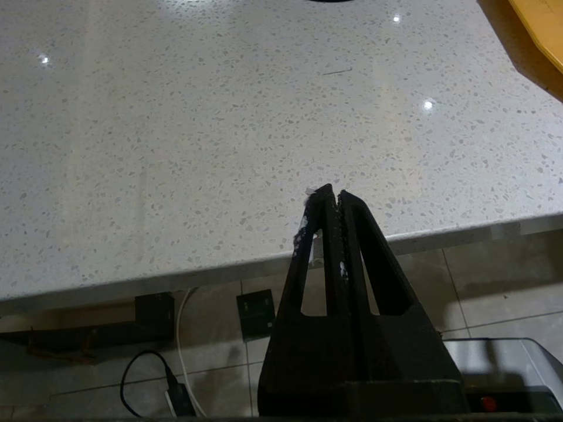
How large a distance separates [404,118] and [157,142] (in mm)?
187

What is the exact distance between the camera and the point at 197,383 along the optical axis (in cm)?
100.1

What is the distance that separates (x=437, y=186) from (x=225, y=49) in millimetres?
210

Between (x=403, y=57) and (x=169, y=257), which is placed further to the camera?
(x=403, y=57)

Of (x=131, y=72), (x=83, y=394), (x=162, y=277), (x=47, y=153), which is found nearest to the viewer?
(x=162, y=277)

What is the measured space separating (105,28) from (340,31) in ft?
0.691

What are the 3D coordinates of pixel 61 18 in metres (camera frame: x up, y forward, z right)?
(0.177, 0.361, -0.202)

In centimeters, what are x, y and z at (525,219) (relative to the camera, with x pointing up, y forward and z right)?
(-0.6, 24.6, 16.4)

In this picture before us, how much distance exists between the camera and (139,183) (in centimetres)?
27.5

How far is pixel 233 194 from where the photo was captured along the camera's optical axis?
0.267 meters

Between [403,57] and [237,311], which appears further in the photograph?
[237,311]

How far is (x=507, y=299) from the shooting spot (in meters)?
0.997

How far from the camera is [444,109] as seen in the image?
11.38 inches

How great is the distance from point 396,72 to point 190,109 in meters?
0.169

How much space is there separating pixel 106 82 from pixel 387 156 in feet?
0.772

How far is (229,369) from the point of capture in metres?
1.020

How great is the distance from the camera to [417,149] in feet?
0.899

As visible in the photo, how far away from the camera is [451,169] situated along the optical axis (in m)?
0.265

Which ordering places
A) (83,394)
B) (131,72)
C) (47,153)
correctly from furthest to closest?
(83,394) → (131,72) → (47,153)

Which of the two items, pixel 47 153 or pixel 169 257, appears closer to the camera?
pixel 169 257

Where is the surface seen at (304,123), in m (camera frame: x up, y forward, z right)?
(0.067, 0.291, 0.018)

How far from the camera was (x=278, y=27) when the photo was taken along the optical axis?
13.38 inches

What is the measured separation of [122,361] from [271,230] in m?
0.954
